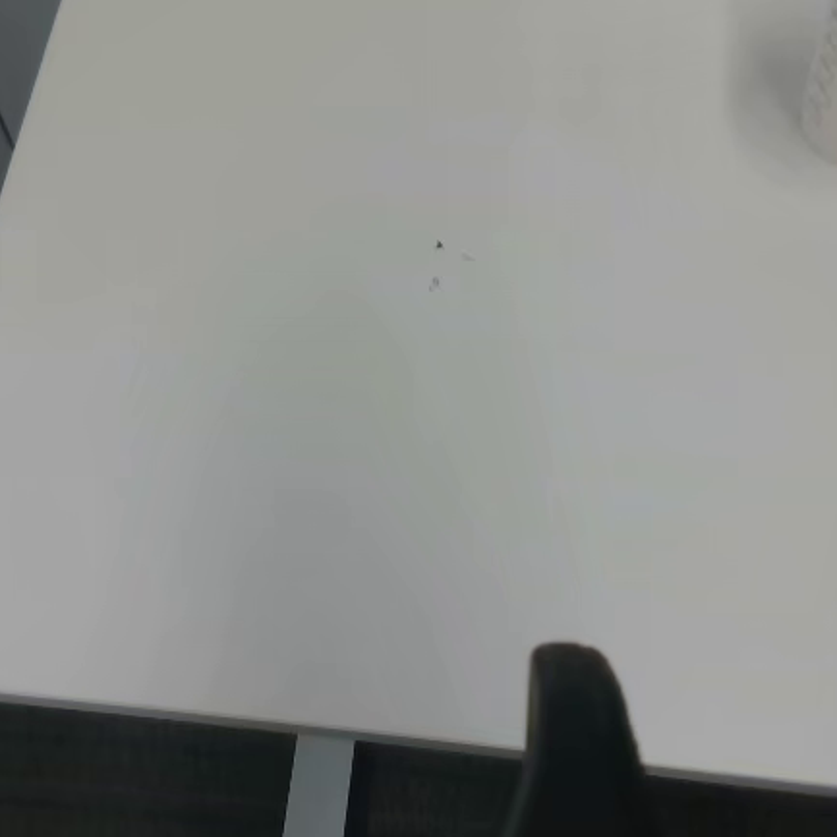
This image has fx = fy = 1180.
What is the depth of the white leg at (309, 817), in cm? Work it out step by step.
Real size ≈ 6.5 cm
Opposite edges: (286, 815), (345, 822)
Size in the image = √((345 − 286)² + (822 − 815)²) = 59 px
Depth = focal length × real size ÷ size in the image = 1180 × 6.5 ÷ 59 = 130.0 cm
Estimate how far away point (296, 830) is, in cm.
128.6
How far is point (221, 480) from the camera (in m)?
0.538
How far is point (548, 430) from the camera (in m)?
0.541
